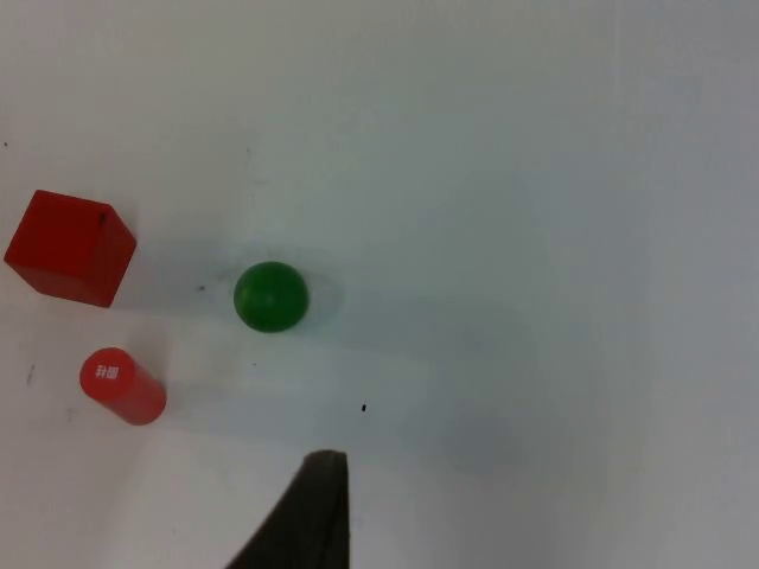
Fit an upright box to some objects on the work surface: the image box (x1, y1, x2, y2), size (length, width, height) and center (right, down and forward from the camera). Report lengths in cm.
1. red cylinder: [79, 347, 166, 426], [2.9, 2.7, 6.0], [-14.0, 6.0, 40.3] cm
2. green ball: [234, 262, 310, 333], [4.1, 3.7, 4.0], [-6.4, 1.2, 43.7] cm
3. red cube: [5, 190, 136, 307], [5.1, 5.1, 5.1], [-18.5, -1.7, 44.6] cm

